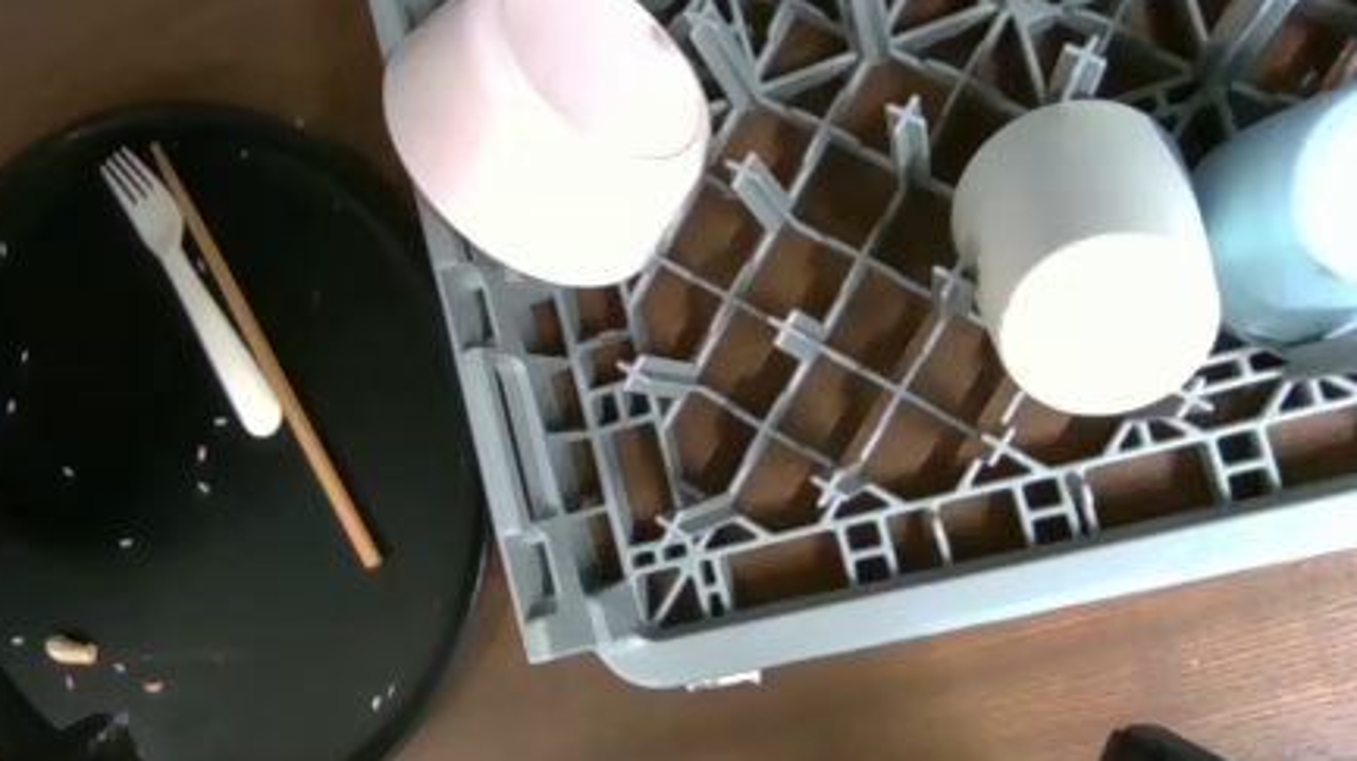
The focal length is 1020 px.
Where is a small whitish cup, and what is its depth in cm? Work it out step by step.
Location: (1073, 211)
Opposite edges: (980, 298), (1197, 218)
Apparent size = √((1197 − 980)² + (298 − 218)²) = 231 px
Real size ≈ 6.3 cm
Depth = focal length × real size / apparent size = 1020 × 6.3 / 231 = 27.8 cm
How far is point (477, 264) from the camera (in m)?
0.367
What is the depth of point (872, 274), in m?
0.400
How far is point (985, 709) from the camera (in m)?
0.394
